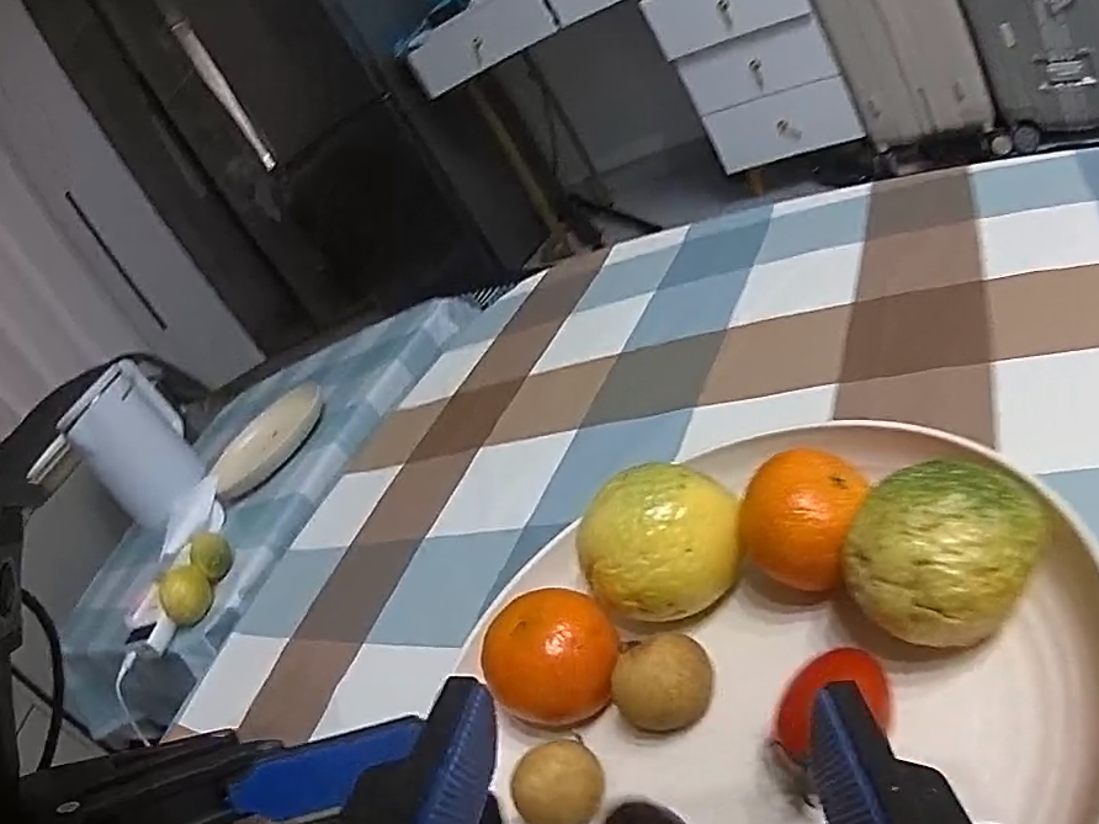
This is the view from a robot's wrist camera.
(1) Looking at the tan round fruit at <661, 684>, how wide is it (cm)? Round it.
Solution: The breadth of the tan round fruit at <661, 684> is about 3 cm.
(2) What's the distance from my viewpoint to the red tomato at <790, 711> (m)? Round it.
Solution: The range from the camera to the red tomato at <790, 711> is 0.18 m.
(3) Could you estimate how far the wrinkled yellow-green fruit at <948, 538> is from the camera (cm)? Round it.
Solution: The wrinkled yellow-green fruit at <948, 538> has a depth from the camera of 17 cm.
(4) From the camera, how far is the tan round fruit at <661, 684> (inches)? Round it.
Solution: The tan round fruit at <661, 684> is at a depth of 8 in.
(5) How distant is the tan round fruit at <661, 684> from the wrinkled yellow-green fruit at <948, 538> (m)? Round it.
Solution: Taking depth into account, the wrinkled yellow-green fruit at <948, 538> and the tan round fruit at <661, 684> are 0.09 m apart.
